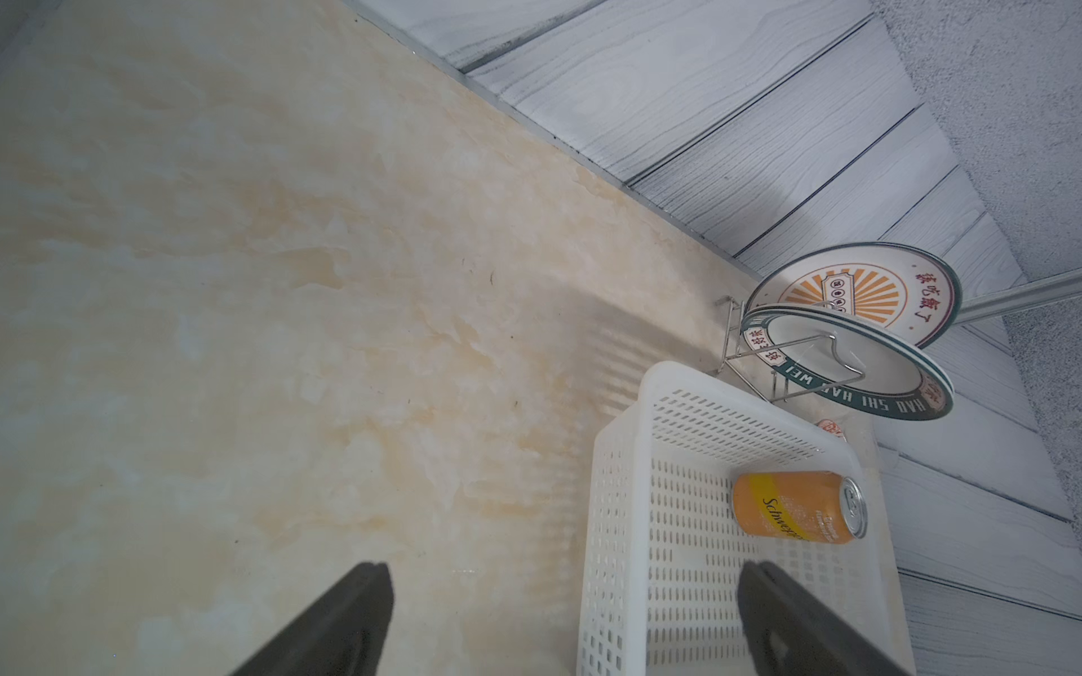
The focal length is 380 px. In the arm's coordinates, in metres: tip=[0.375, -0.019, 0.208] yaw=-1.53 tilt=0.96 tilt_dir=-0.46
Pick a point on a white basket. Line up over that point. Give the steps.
White basket: pixel (670, 547)
Going straight down, the gripper lands at: (386, 525)
Error right in the picture ≈ 0.266 m
Error up in the picture ≈ -0.029 m
Picture right, in the arm's axes = (cos(yaw), sin(yaw)) = (cos(-1.53), sin(-1.53)) = (0.041, -0.999)
Picture up, in the arm's axes = (-sin(yaw), cos(yaw)) = (0.999, 0.041)
Move = error right × picture right + error up × picture up = 0.266 × (0.041, -0.999) + (-0.029) × (0.999, 0.041) = (-0.018, -0.267) m
New position = tip + move = (0.375, -0.019) + (-0.018, -0.267) = (0.357, -0.286) m
Distance to move = √((-0.018)² + (-0.267)²) = 0.268 m
Lined up before the move (within 0.02 m)? 0.268 ≥ 0.02, so no
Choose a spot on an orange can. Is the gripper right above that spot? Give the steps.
Orange can: pixel (802, 505)
Going straight down, the gripper lands at: (386, 525)
Error right in the picture ≈ 0.357 m
Error up in the picture ≈ 0.006 m
Picture right, in the arm's axes = (cos(yaw), sin(yaw)) = (cos(-1.53), sin(-1.53)) = (0.041, -0.999)
Picture up, in the arm's axes = (-sin(yaw), cos(yaw)) = (0.999, 0.041)
Move = error right × picture right + error up × picture up = 0.357 × (0.041, -0.999) + 0.006 × (0.999, 0.041) = (0.021, -0.356) m
New position = tip + move = (0.375, -0.019) + (0.021, -0.356) = (0.396, -0.375) m
Distance to move = √(0.021² + (-0.356)²) = 0.357 m
Lined up (within 0.02 m)? 0.357 ≥ 0.02, so no
